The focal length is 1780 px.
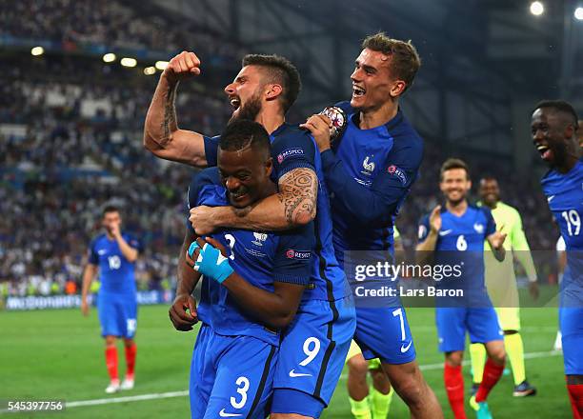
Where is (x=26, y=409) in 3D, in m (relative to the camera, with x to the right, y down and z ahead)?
(-2.88, 2.18, 19.39)

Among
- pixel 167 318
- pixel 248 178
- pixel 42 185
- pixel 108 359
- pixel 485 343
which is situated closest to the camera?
pixel 248 178

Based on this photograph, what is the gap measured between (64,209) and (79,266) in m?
7.90

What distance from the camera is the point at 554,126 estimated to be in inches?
494

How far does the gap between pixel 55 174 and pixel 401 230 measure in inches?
610

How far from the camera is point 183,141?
10133 mm

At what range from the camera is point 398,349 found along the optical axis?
11.4m

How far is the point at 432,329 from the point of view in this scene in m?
39.1

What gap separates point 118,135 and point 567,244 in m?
66.5

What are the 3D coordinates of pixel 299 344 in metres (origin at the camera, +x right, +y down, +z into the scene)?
(0.04, 0.65, 8.57)

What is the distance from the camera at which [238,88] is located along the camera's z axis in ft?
30.7

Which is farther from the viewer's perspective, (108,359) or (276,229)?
(108,359)

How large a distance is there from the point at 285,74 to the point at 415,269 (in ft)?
27.6

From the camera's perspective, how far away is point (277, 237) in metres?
8.43

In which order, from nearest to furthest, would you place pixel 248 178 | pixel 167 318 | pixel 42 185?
pixel 248 178
pixel 167 318
pixel 42 185

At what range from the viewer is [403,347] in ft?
37.3

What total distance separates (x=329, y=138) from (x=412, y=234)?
67443 mm

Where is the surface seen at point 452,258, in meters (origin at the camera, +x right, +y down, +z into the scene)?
(1.68, 0.51, 18.67)

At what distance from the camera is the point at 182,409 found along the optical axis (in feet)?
64.0

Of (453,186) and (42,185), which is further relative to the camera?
(42,185)

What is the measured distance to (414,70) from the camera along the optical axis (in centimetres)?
1142

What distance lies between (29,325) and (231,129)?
1424 inches

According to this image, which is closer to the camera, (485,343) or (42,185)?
(485,343)
